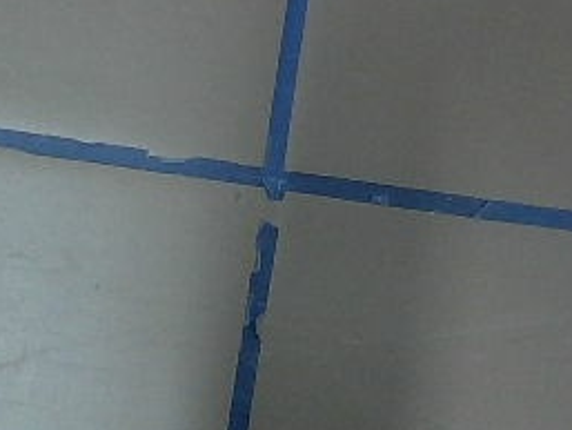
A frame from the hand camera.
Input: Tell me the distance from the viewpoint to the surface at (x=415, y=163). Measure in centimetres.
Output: 51.6 centimetres, roughly.
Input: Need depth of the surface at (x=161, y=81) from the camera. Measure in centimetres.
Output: I'd say 49.7 centimetres.
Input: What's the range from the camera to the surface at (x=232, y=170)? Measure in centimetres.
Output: Roughly 50.5 centimetres from the viewpoint.
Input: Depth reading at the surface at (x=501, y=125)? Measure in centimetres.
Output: The surface at (x=501, y=125) sits about 52.0 centimetres away.
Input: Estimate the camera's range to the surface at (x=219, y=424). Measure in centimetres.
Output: About 51.5 centimetres.
